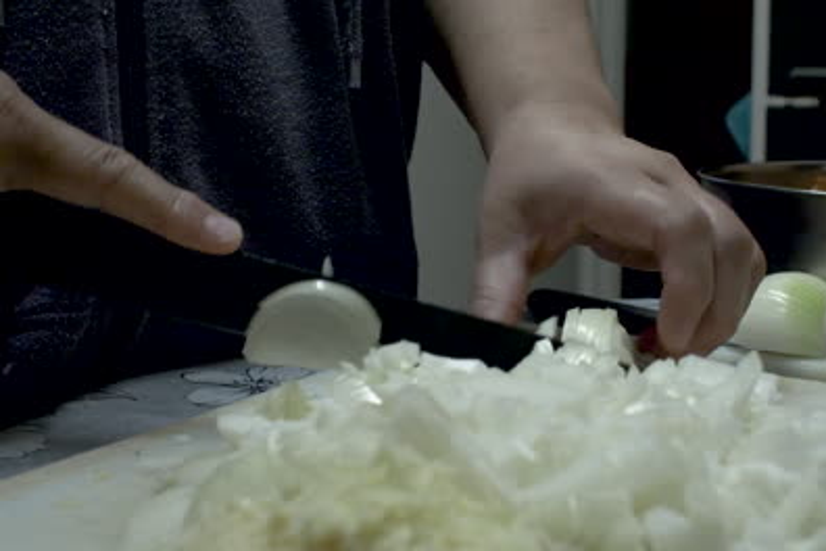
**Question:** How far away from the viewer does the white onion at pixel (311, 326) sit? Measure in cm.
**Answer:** ~94 cm

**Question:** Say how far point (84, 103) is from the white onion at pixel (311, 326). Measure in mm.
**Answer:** ~216 mm

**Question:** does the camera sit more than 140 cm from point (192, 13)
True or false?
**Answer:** False

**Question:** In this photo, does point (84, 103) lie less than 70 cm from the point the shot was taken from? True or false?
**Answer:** False

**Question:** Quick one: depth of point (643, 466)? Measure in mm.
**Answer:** ~804 mm

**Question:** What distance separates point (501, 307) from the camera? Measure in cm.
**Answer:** ~106 cm

